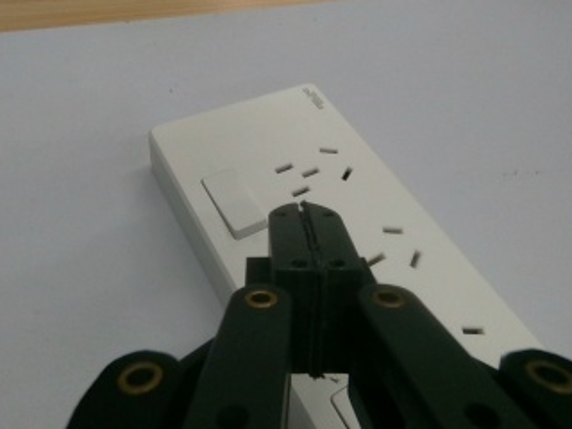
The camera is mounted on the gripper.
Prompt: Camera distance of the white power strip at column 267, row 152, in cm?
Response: Roughly 16.2 cm

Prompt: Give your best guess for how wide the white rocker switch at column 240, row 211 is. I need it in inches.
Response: Roughly 0.6 in

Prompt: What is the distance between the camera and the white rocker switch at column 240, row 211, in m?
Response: Roughly 0.143 m

